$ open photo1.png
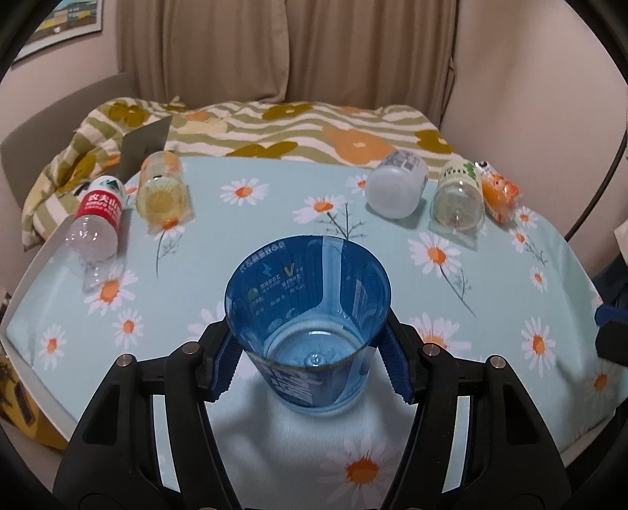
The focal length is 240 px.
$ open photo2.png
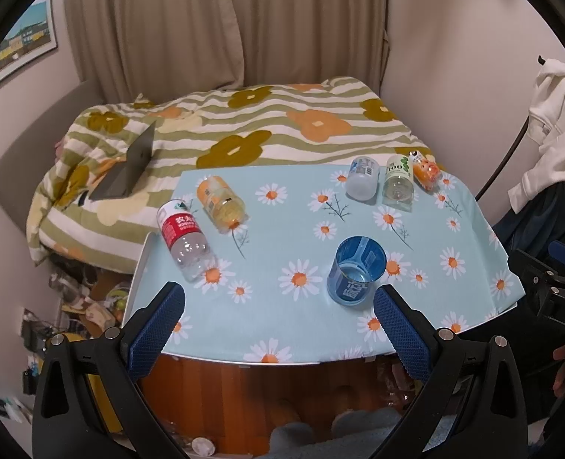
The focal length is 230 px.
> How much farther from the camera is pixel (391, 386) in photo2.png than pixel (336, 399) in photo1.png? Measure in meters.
0.663 metres
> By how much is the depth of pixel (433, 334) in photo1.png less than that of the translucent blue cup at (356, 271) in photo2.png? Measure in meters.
0.175 metres
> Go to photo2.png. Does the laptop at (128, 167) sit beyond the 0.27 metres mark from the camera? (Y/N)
Y
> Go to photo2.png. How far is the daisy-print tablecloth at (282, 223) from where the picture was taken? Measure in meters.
0.404 metres
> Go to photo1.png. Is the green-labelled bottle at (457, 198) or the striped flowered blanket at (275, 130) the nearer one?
the green-labelled bottle
